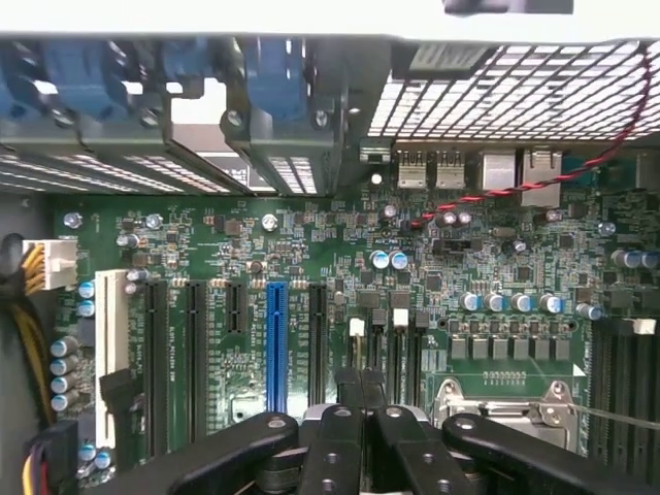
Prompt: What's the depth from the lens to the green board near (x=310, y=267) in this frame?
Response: About 20.6 cm.

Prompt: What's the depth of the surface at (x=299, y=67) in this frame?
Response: About 8.3 cm.

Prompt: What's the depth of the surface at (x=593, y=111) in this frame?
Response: About 13.1 cm.

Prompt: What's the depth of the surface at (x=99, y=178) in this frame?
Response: About 15.2 cm.

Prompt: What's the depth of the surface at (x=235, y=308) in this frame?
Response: About 19.9 cm.

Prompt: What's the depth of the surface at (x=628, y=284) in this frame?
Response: About 20.5 cm.

